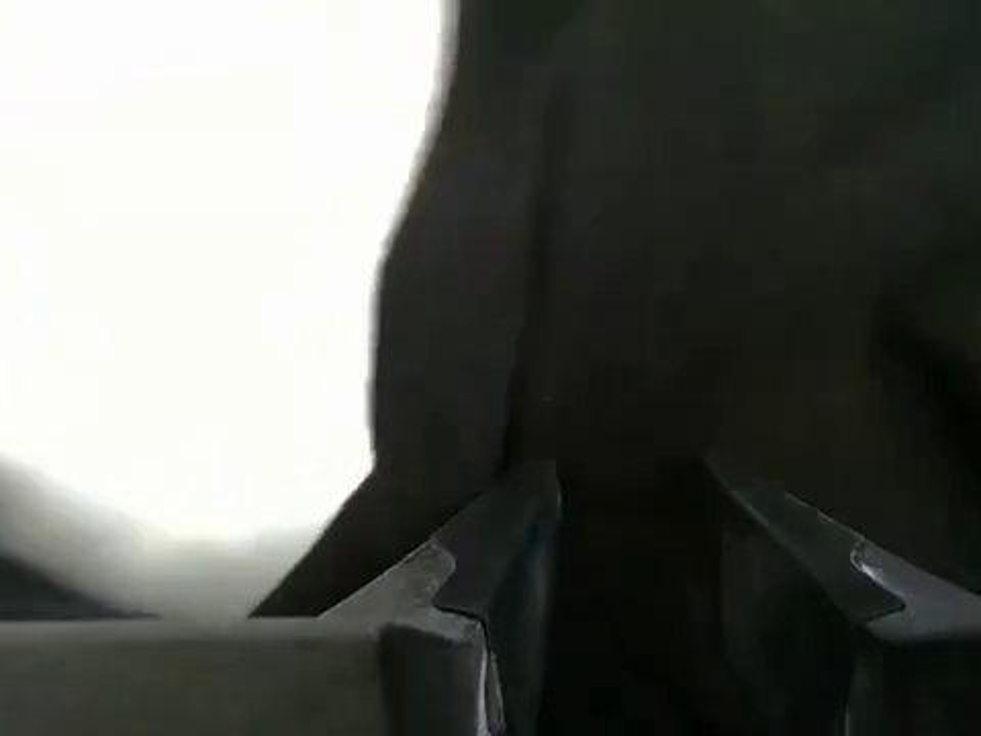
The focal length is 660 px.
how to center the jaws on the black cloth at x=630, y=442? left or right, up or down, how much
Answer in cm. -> 0.2 cm to the right, 0.5 cm up
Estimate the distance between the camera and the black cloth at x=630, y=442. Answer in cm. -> Approx. 11.4 cm
